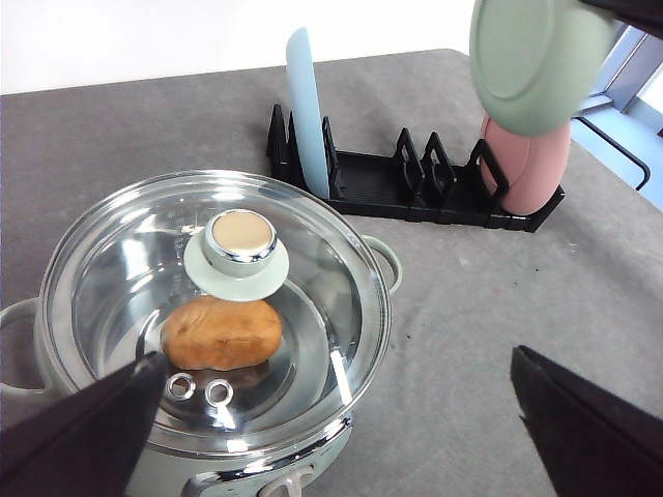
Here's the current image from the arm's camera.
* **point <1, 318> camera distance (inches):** 12
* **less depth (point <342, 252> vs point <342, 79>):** point <342, 252>
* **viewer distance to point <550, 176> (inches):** 23
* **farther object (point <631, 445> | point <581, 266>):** point <581, 266>
